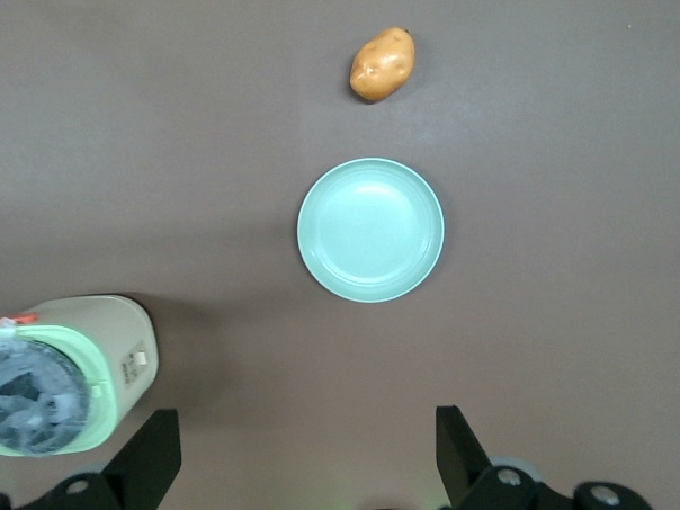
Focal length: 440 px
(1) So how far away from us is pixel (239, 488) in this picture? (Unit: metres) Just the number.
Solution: 0.705
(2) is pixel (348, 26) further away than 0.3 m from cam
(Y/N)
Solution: Y
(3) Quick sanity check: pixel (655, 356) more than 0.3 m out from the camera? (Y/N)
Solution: Y
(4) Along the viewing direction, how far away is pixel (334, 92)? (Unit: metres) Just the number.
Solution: 0.582
